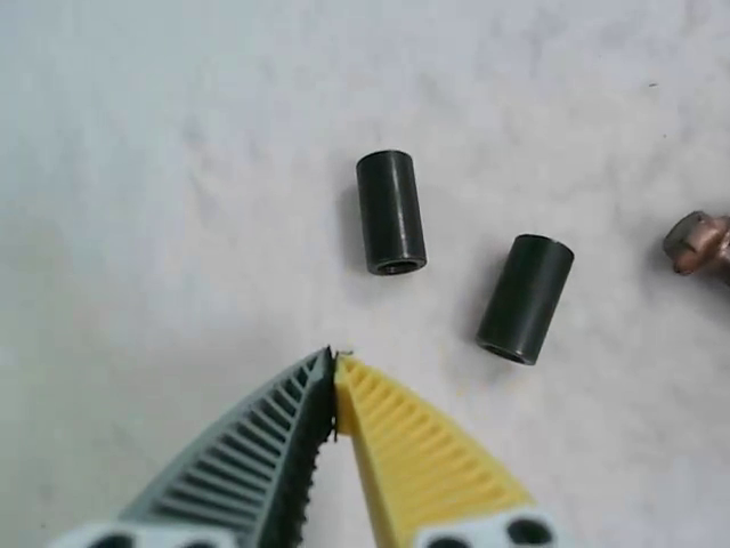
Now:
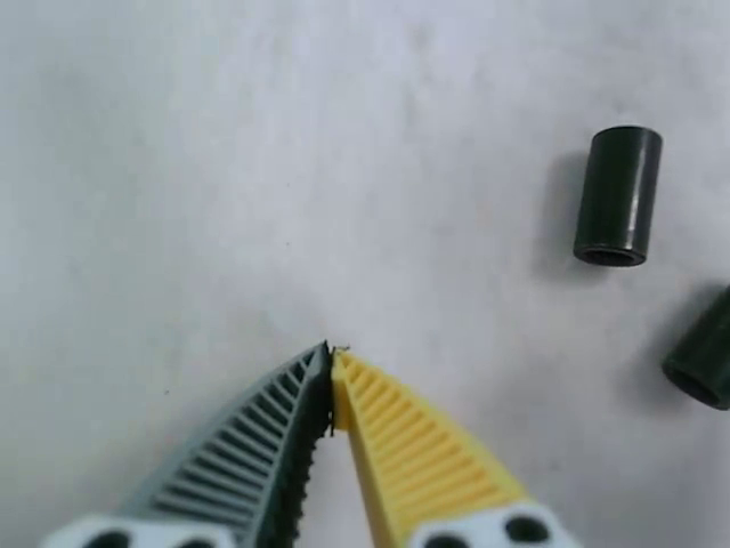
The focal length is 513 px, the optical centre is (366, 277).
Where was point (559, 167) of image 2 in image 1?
[346, 200]
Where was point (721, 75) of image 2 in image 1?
[458, 81]
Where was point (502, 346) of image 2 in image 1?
hidden
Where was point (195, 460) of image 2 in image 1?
on the gripper
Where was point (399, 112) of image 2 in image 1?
[197, 196]
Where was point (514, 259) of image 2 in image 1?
[331, 292]
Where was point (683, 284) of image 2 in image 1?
[477, 267]
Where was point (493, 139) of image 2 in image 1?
[284, 194]
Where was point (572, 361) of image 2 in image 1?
[403, 365]
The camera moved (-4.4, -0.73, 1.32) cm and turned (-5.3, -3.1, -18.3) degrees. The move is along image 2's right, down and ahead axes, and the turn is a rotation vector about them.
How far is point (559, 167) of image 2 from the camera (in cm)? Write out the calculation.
In image 1: (346, 200)
Lens distortion: small
With the camera's turn undone = (346, 200) rotated by (5.3, 3.1, 18.3) degrees = (406, 153)
Shift in x = 406 − 559 = -153 px
Pixels from centre = 406 − 366 = 40 px
Depth = (focal length × move right − pixels from centre × move ahead) / shift = (513 × (-4.4) − 40 × 1.32) / (-153) = (-2257.2 − 52.8) / (-153) = -2310 / (-153) = 15.1 cm
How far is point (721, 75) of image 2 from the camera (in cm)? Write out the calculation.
In image 1: (458, 81)
Lens distortion: small
With the camera's turn undone = (458, 81) rotated by (5.3, 3.1, 18.3) degrees = (559, 68)
Shift in x = 559 − 721 = -162 px
Pixels from centre = 559 − 366 = 193 px
Depth = (focal length × move right − pixels from centre × move ahead) / shift = (513 × (-4.4) − 193 × 1.32) / (-162) = (-2257.2 − 254.76) / (-162) = -2511.96 / (-162) = 15.5 cm
